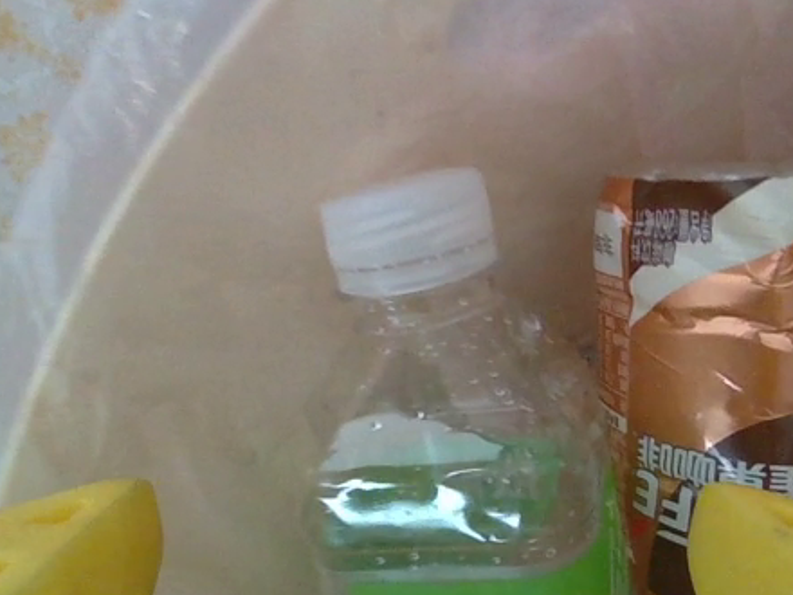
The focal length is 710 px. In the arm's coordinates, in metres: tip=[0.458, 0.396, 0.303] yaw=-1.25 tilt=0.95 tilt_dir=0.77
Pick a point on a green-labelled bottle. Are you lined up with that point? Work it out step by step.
Green-labelled bottle: pixel (462, 453)
Spot straight below the gripper: (519, 514)
Error right in the image: about -0.009 m
Error up in the image: about 0.009 m
Image right, in the arm's axes = (cos(yaw), sin(yaw)) = (cos(-1.25), sin(-1.25)) = (0.315, -0.949)
Image up, in the arm's axes = (-sin(yaw), cos(yaw)) = (0.949, 0.315)
Move = error right * image right + error up * image up = -0.009 * (0.315, -0.949) + 0.009 * (0.949, 0.315) = (0.006, 0.011) m
Goal = tip + move = (0.458, 0.396) + (0.006, 0.011) = (0.464, 0.407) m
Distance to move = sqrt(0.006^2 + 0.011^2) = 0.013 m
Lined up (within 0.02 m)? 0.013 < 0.02, so yes
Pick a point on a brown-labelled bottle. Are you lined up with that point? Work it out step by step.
Brown-labelled bottle: pixel (759, 345)
Spot straight below the gripper: (519, 514)
Error right in the image: about 0.039 m
Error up in the image: about 0.028 m
Image right, in the arm's axes = (cos(yaw), sin(yaw)) = (cos(-1.25), sin(-1.25)) = (0.315, -0.949)
Image up, in the arm's axes = (-sin(yaw), cos(yaw)) = (0.949, 0.315)
Move = error right * image right + error up * image up = 0.039 * (0.315, -0.949) + 0.028 * (0.949, 0.315) = (0.039, -0.028) m
Goal = tip + move = (0.458, 0.396) + (0.039, -0.028) = (0.497, 0.368) m
Distance to move = sqrt(0.039^2 + (-0.028)^2) = 0.048 m
Lined up (within 0.02 m)? 0.048 >= 0.02, so no
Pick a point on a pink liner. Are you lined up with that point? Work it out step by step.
Pink liner: pixel (292, 92)
Spot straight below the gripper: (519, 514)
Error right in the image: about -0.020 m
Error up in the image: about 0.066 m
Image right, in the arm's axes = (cos(yaw), sin(yaw)) = (cos(-1.25), sin(-1.25)) = (0.315, -0.949)
Image up, in the arm's axes = (-sin(yaw), cos(yaw)) = (0.949, 0.315)
Move = error right * image right + error up * image up = -0.020 * (0.315, -0.949) + 0.066 * (0.949, 0.315) = (0.056, 0.040) m
Goal = tip + move = (0.458, 0.396) + (0.056, 0.040) = (0.514, 0.436) m
Distance to move = sqrt(0.056^2 + 0.040^2) = 0.069 m
Lined up (within 0.02 m)? 0.069 >= 0.02, so no
